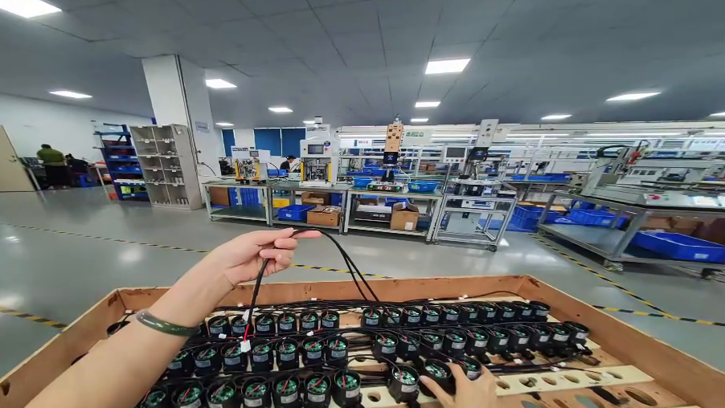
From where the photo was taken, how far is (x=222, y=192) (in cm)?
522.3

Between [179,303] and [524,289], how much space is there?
3.492 ft

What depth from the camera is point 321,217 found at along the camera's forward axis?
10.881ft

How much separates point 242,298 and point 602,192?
163.70 inches

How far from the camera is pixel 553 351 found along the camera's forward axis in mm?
653

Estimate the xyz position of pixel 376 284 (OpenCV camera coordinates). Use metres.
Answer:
(0.042, 0.332, 0.757)

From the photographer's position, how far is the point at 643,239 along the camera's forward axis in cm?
346.5

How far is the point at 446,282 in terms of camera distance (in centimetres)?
82.9

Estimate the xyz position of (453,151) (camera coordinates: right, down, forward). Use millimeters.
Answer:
(1086, -834, 3517)

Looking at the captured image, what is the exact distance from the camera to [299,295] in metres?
0.69

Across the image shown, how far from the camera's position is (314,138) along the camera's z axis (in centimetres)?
342.3

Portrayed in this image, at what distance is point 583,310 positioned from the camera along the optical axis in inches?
30.48

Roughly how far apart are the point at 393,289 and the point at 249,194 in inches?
193.47

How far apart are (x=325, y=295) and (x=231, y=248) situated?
21.32 inches

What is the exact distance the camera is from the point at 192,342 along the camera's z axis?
1.509 feet

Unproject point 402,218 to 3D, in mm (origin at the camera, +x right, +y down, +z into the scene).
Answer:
(494, 257, 3361)
